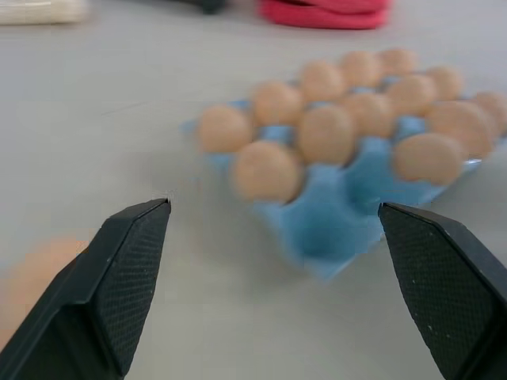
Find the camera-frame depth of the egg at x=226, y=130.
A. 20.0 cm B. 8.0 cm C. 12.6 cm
A.
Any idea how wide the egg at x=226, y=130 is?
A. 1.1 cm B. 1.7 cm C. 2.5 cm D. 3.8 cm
D.
